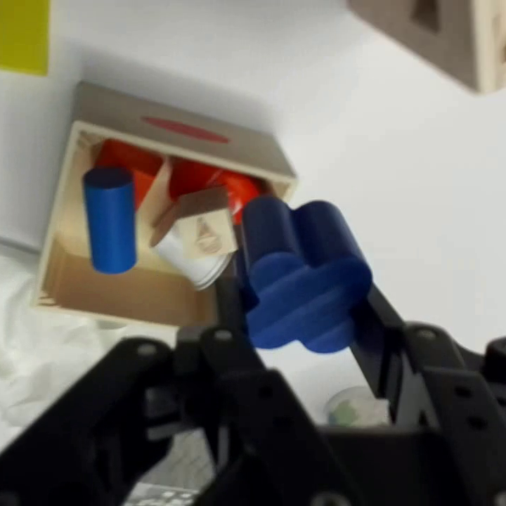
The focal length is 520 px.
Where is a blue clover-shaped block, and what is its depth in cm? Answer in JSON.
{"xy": [308, 275], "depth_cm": 14.6}
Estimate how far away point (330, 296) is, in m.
0.149
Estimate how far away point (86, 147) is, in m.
0.322
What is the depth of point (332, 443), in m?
0.092
